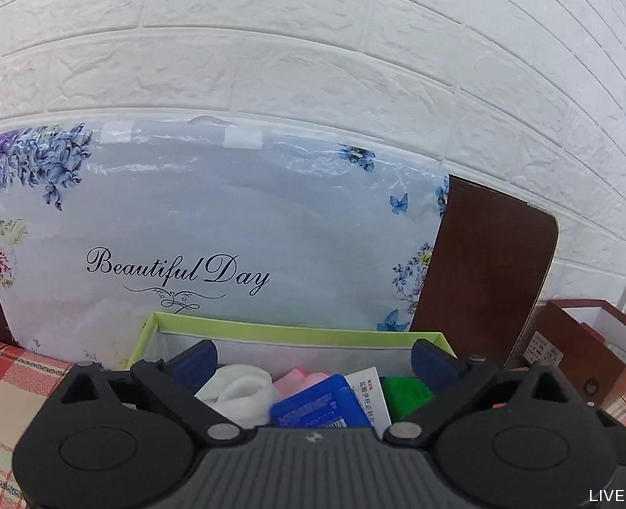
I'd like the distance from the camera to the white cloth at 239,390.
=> 19.4 cm
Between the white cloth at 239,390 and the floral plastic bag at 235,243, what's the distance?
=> 11.6 cm
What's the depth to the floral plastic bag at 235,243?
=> 24.7 cm
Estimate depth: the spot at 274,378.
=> 27.7 cm
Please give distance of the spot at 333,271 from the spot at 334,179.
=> 8.0 cm
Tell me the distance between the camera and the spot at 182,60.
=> 20.3 cm
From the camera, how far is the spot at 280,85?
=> 22.7 cm
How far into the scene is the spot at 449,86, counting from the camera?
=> 24.7 cm
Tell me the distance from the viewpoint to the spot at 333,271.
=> 27.2 cm
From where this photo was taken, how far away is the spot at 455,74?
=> 24.2 cm
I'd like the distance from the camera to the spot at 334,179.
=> 24.3 cm
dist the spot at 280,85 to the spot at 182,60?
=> 8.8 cm
